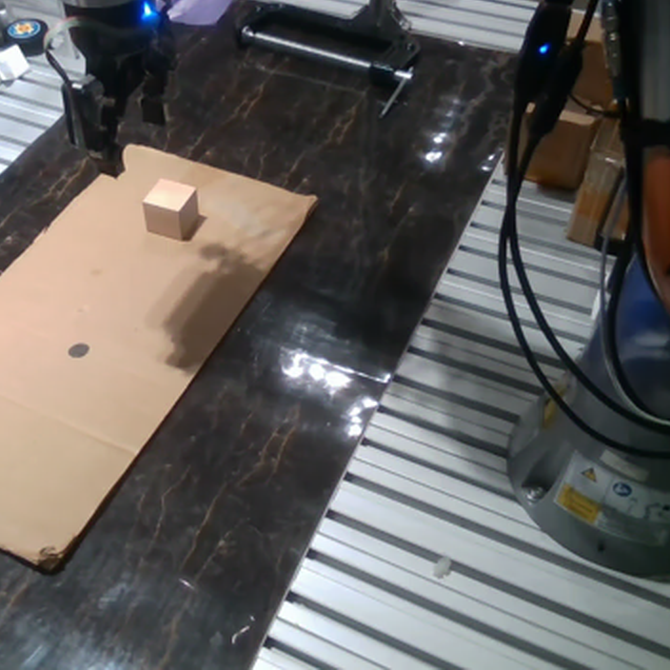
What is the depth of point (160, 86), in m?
0.826
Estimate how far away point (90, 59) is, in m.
0.728
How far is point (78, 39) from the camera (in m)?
0.719
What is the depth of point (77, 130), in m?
0.755
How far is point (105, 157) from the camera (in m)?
0.782
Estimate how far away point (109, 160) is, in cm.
79.0
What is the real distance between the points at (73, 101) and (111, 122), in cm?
4.6
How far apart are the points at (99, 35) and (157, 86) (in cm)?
12.4
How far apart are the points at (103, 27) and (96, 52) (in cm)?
2.5
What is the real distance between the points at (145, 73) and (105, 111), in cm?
7.0
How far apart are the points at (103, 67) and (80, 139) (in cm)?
6.5
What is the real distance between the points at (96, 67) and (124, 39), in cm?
3.7
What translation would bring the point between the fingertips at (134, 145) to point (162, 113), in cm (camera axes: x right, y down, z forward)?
2.6, -3.4, 1.3
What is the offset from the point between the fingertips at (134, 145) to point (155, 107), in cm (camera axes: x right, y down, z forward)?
1.9, -3.9, 1.2
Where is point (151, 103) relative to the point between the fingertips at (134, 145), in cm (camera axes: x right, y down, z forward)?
1.5, -4.3, 1.1
